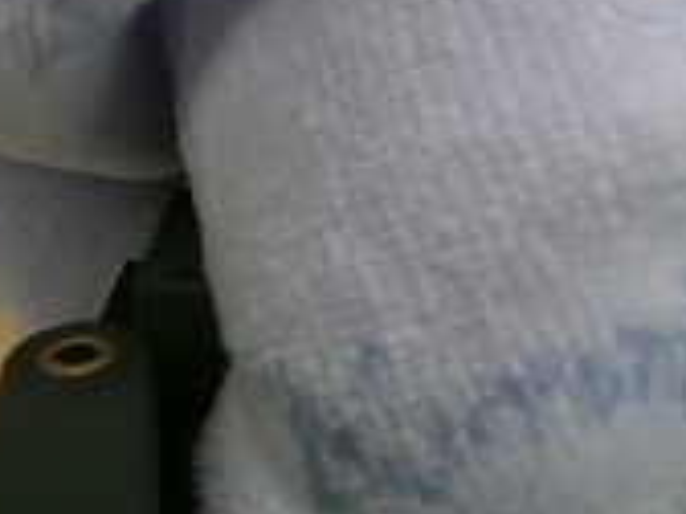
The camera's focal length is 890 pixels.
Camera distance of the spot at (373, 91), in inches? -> 2.3 inches, roughly.
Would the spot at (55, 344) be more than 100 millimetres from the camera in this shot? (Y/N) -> N
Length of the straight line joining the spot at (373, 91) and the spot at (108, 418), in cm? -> It comes to 3.2 centimetres.
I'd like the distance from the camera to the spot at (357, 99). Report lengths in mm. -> 60 millimetres or so.
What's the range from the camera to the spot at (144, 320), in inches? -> Maybe 3.1 inches.
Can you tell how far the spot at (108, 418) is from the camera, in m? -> The camera is 0.068 metres from the spot at (108, 418).
